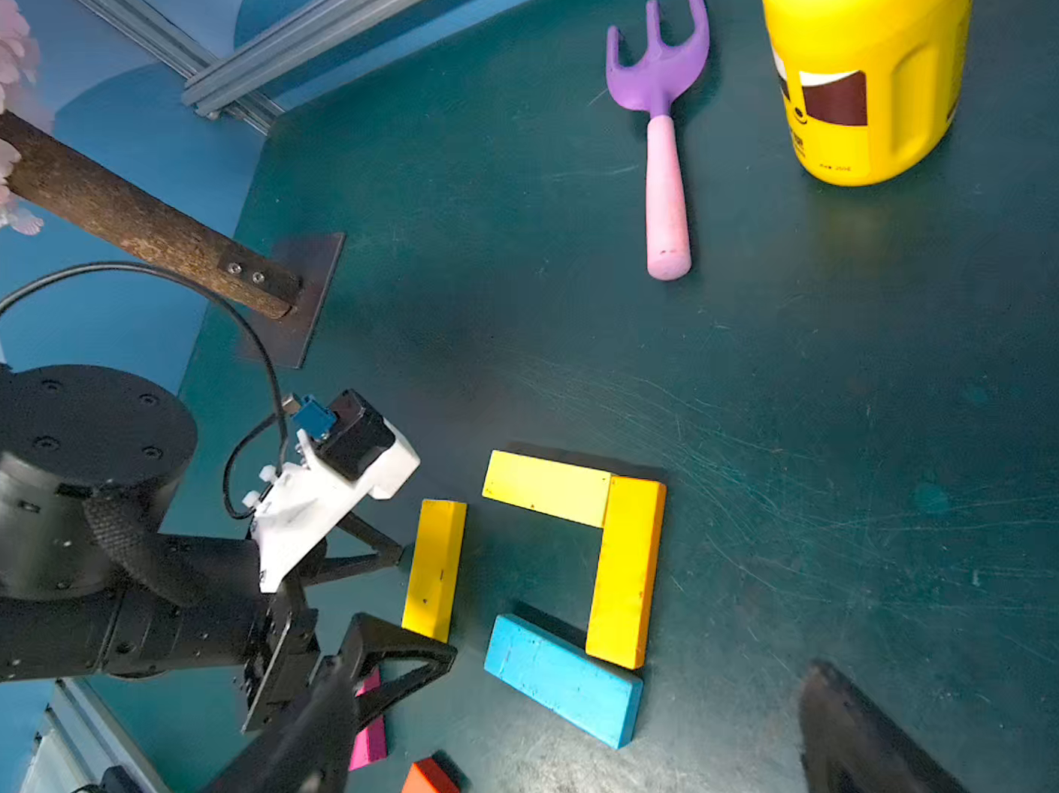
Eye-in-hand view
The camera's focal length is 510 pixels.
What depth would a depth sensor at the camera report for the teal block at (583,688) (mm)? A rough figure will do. About 261 mm
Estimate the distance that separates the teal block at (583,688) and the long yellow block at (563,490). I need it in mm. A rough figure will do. About 99 mm
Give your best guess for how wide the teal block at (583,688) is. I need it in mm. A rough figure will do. About 33 mm
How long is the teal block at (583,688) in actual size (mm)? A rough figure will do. About 91 mm
